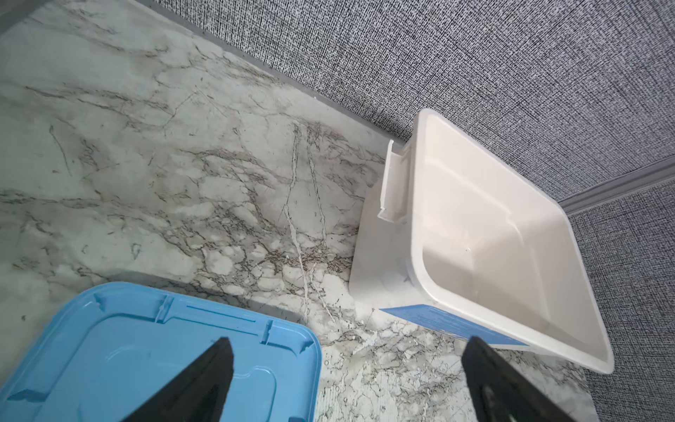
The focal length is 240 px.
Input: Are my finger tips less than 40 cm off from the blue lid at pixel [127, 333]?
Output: Yes
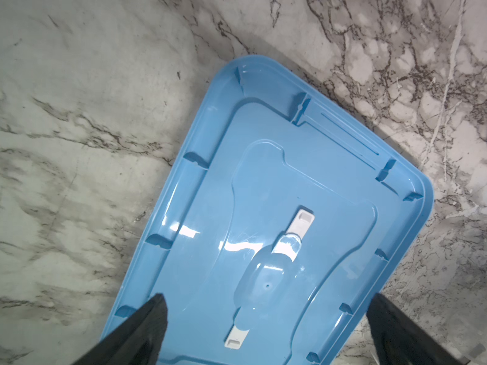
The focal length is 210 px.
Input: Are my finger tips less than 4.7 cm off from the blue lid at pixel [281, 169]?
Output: No
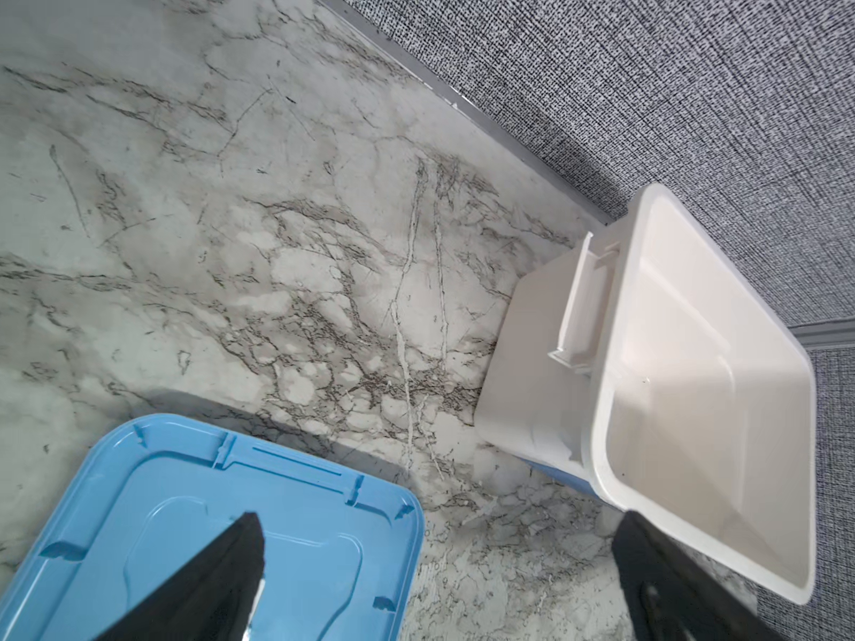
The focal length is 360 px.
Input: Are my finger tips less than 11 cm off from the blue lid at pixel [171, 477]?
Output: No
